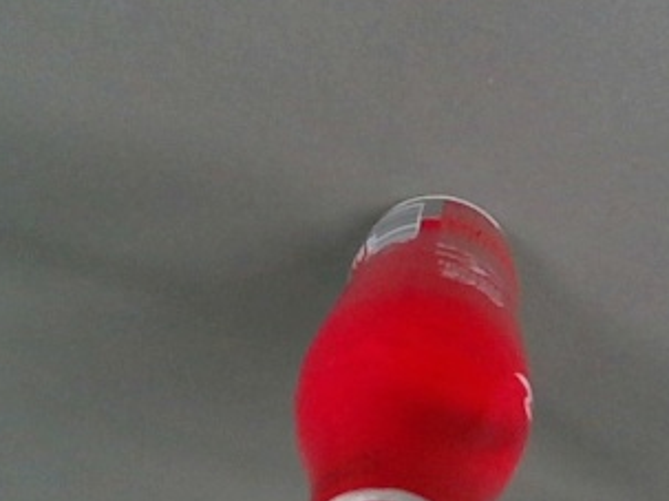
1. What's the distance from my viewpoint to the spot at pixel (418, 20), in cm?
27.3
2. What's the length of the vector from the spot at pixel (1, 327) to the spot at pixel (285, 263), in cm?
10.7
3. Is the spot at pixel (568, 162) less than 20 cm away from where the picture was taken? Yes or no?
No
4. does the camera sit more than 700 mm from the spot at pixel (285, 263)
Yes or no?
No
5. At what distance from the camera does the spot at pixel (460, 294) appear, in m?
0.199
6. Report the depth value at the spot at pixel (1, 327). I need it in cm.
32.1
